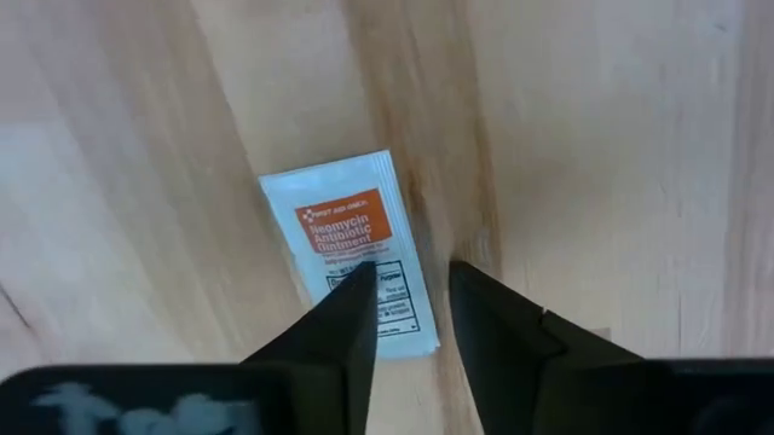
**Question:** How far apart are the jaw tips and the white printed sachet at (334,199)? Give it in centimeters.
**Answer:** around 3.4 cm

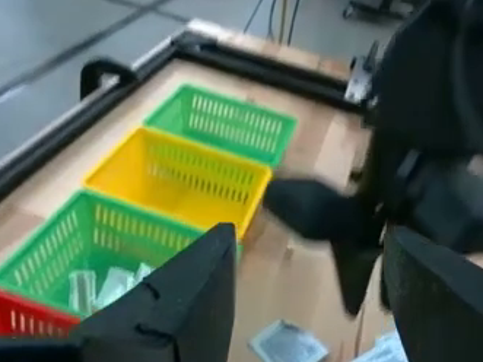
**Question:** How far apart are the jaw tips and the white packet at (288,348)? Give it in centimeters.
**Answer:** around 31.8 cm

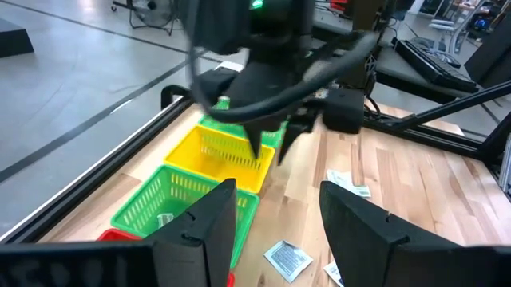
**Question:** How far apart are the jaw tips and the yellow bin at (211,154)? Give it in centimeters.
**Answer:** around 39.7 cm

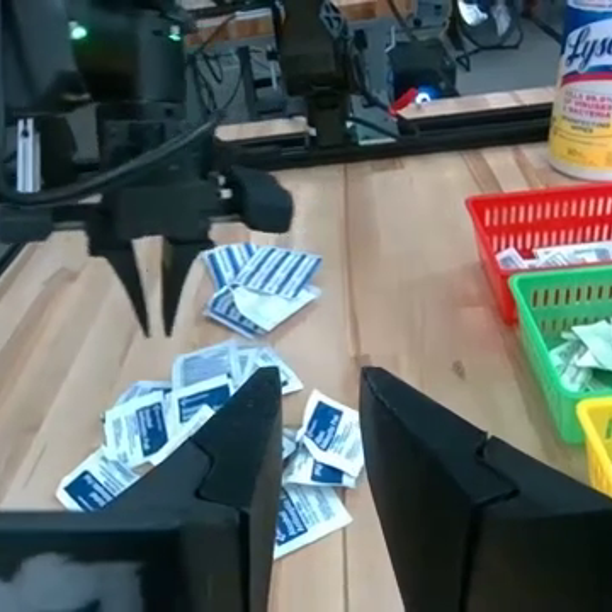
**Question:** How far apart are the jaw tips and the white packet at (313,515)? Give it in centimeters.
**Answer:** around 23.1 cm

